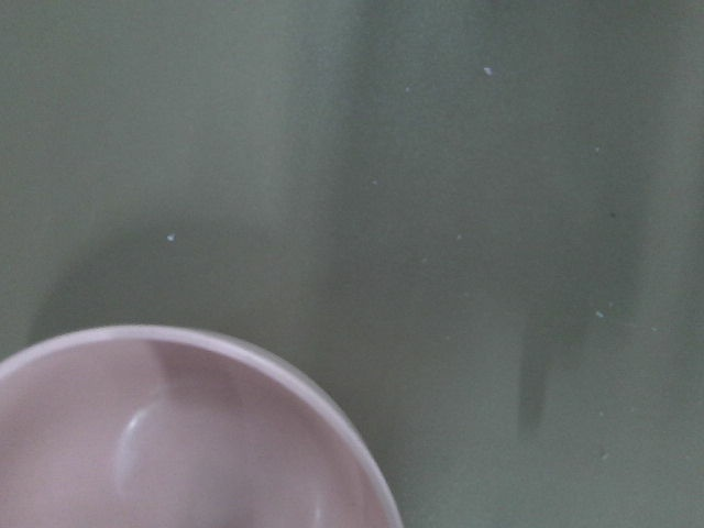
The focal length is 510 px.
camera-to-surface at (485, 361) minus camera-to-surface at (125, 336) in inches?
The offset in depth of the surface at (485, 361) relative to the surface at (125, 336) is 1.9 inches.
How far is the surface at (436, 365) from where the picture was taken in inches?
The estimated depth of the surface at (436, 365) from the camera is 7.1 inches.
Let me know the depth of the surface at (96, 479). Measure in inches.
The image puts the surface at (96, 479) at a depth of 7.0 inches.
Tell me the distance from the viewpoint to the surface at (477, 312). Measure in inches.
The estimated depth of the surface at (477, 312) from the camera is 7.0 inches.
